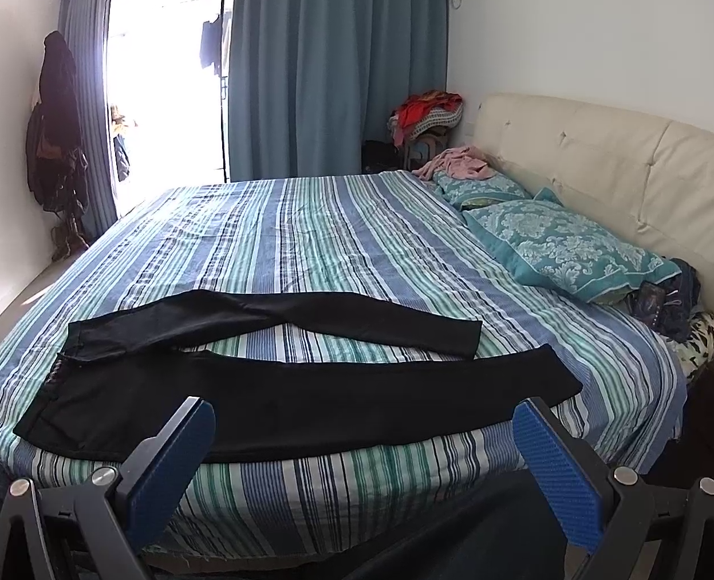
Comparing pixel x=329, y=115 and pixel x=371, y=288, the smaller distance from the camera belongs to pixel x=371, y=288.
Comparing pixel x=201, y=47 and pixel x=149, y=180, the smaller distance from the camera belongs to pixel x=201, y=47.
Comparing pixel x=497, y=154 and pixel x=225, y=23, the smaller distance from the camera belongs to pixel x=497, y=154.
